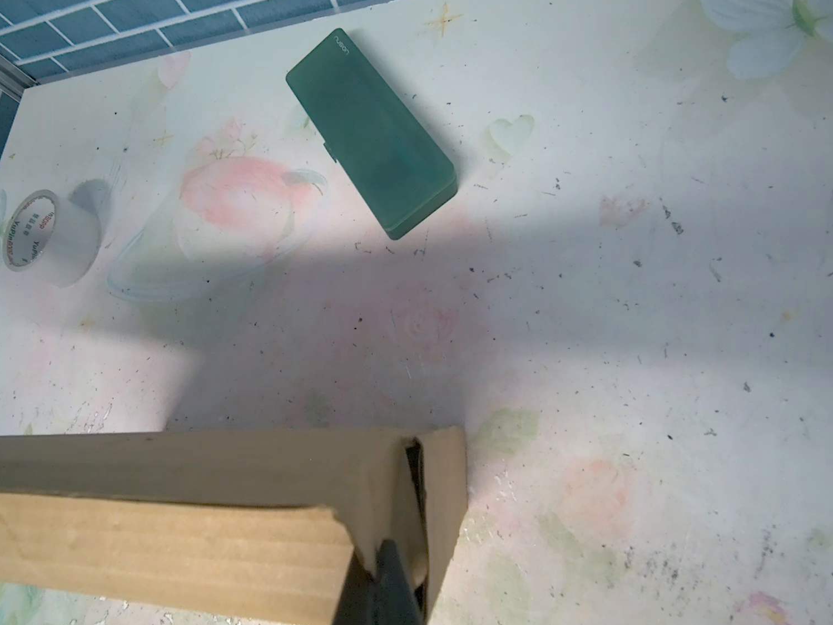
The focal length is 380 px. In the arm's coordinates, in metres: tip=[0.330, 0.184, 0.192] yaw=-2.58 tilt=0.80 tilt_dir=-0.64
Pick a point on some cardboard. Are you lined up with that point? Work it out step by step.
Cardboard: at (223, 522)
Going straight down, the gripper lands at: (367, 561)
Error right in the picture ≈ -0.027 m
Error up in the picture ≈ 0.010 m
Picture right, in the arm's axes = (cos(yaw), sin(yaw)) = (cos(-2.58), sin(-2.58)) = (-0.846, -0.533)
Picture up, in the arm's axes = (-sin(yaw), cos(yaw)) = (0.533, -0.846)
Move = error right × picture right + error up × picture up = -0.027 × (-0.846, -0.533) + 0.010 × (0.533, -0.846) = (0.028, 0.006) m
Goal = tip + move = (0.330, 0.184) + (0.028, 0.006) = (0.358, 0.190) m
Distance to move = √(0.028² + 0.006²) = 0.029 m
Lined up (within 0.02 m)? 0.029 ≥ 0.02, so no
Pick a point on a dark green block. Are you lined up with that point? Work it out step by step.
Dark green block: at (397, 166)
Going straight down, the gripper lands at: (367, 561)
Error right in the picture ≈ -0.028 m, after correcting for the viewing angle (in raw pixels, the point is right of the landing spot)
Error up in the picture ≈ 0.234 m
Picture right, in the arm's axes = (cos(yaw), sin(yaw)) = (cos(-2.58), sin(-2.58)) = (-0.846, -0.533)
Picture up, in the arm's axes = (-sin(yaw), cos(yaw)) = (0.533, -0.846)
Move = error right × picture right + error up × picture up = -0.028 × (-0.846, -0.533) + 0.234 × (0.533, -0.846) = (0.148, -0.183) m
Goal = tip + move = (0.330, 0.184) + (0.148, -0.183) = (0.478, 0.001) m
Distance to move = √(0.148² + (-0.183)²) = 0.235 m
Lined up (within 0.02 m)? 0.235 ≥ 0.02, so no
